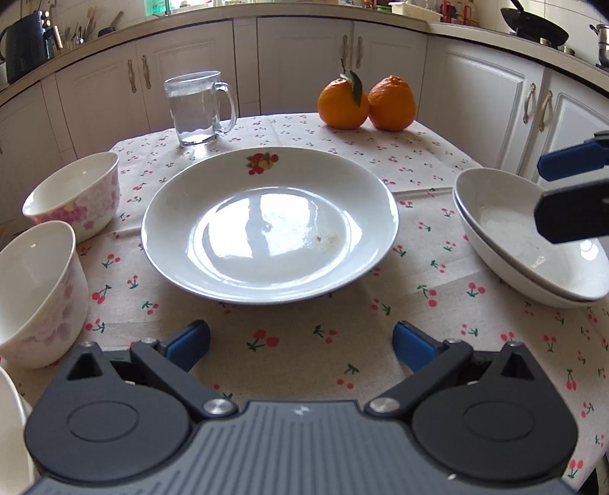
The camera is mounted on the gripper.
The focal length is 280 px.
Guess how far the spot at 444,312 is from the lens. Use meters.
around 0.162 m
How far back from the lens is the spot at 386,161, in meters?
around 0.319 m
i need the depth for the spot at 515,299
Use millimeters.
around 166 mm
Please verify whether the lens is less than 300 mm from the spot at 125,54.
nope
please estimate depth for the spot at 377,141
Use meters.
around 0.369 m
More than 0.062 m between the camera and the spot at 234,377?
yep
